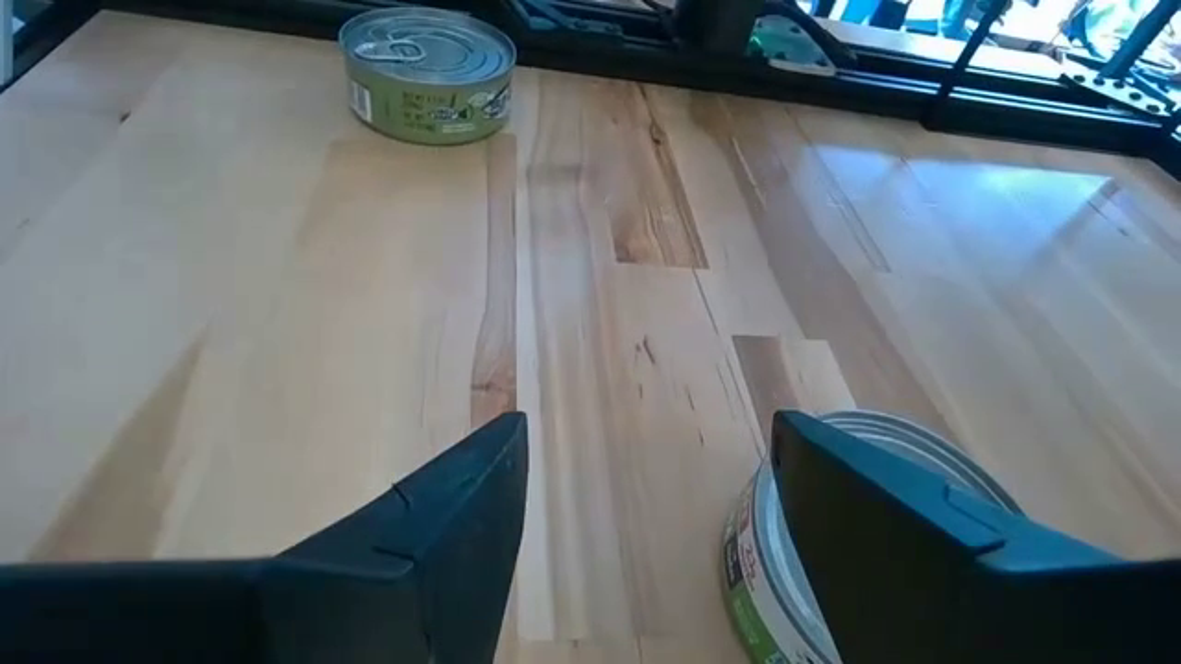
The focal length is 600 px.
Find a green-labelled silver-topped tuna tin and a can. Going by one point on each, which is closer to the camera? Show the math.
Green-labelled silver-topped tuna tin: pixel (429, 56), depth: about 30.5 cm
Can: pixel (777, 618), depth: about 14.8 cm
Depths: 14.8 < 30.5
Closer: can
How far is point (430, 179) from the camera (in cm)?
28.5
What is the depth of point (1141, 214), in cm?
39.8
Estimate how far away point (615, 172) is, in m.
0.318
